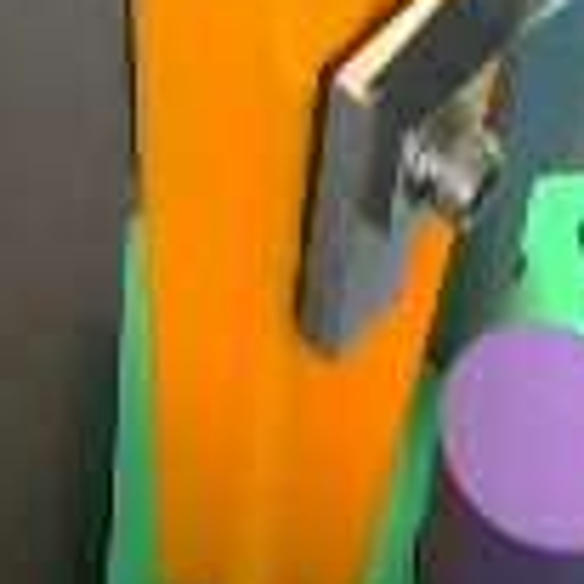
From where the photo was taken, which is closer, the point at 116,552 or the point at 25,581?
the point at 116,552

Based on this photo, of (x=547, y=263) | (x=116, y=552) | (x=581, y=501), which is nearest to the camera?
(x=581, y=501)

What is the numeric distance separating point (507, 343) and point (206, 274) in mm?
97

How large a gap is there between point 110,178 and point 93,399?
87 mm

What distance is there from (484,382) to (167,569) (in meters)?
0.083

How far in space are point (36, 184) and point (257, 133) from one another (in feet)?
0.742

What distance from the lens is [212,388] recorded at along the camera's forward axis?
0.561ft

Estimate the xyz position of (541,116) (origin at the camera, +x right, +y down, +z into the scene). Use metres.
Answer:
(0.060, -0.032, 0.226)

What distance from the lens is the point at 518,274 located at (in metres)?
0.309

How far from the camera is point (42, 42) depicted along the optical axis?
0.374m

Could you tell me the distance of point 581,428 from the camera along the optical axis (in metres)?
0.210

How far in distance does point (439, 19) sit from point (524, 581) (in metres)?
0.114

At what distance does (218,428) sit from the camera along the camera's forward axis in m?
0.177

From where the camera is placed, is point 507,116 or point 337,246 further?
point 507,116

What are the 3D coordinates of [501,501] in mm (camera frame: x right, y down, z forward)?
(46, 35, 200)

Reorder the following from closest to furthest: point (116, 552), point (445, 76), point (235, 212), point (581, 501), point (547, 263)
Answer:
point (445, 76) → point (235, 212) → point (581, 501) → point (116, 552) → point (547, 263)

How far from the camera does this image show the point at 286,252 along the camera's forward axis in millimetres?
141

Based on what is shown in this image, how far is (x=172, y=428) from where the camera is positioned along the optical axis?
181 millimetres

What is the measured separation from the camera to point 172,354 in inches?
6.64

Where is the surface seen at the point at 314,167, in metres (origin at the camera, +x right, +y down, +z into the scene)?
(0.003, -0.013, 0.131)

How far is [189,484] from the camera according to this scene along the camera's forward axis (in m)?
0.190

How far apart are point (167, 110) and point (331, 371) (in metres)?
0.049

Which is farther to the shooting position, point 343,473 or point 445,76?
point 343,473
